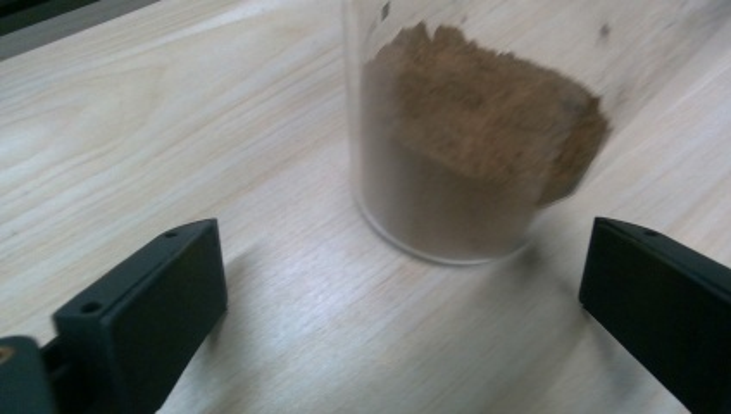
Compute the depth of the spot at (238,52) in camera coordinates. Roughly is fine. 18cm
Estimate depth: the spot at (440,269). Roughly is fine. 13cm
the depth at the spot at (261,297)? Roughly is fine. 12cm
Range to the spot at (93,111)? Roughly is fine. 16cm
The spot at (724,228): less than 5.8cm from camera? no
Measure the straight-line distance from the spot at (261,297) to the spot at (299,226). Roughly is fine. 3cm
